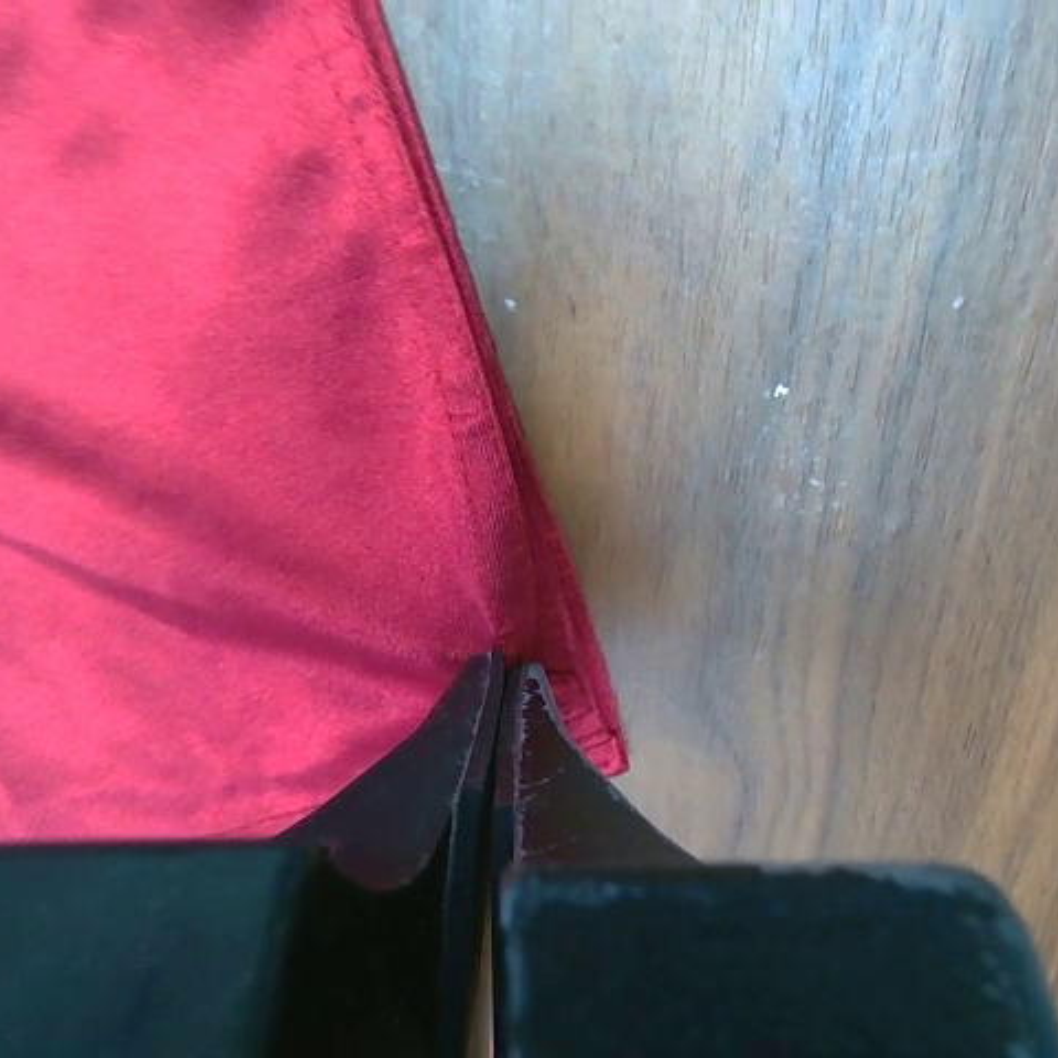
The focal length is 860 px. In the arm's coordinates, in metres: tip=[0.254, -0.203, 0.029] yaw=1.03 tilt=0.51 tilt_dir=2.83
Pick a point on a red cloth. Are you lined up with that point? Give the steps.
Red cloth: at (190, 505)
Spot straight below the gripper: (514, 653)
Gap right in the picture ~ -0.058 m
Gap up in the picture ~ 0.026 m
Picture right, in the arm's axes = (cos(yaw), sin(yaw)) = (cos(1.03), sin(1.03)) = (0.515, 0.857)
Picture up, in the arm's axes = (-sin(yaw), cos(yaw)) = (-0.857, 0.515)
Move = gap right * picture right + gap up * picture up = -0.058 * (0.515, 0.857) + 0.026 * (-0.857, 0.515) = (-0.052, -0.036) m
Goal = tip + move = (0.254, -0.203) + (-0.052, -0.036) = (0.202, -0.239) m
Length of the move = sqrt((-0.052)**2 + (-0.036)**2) = 0.063 m
Lined up (within 0.02 m)? 0.063 >= 0.02, so no
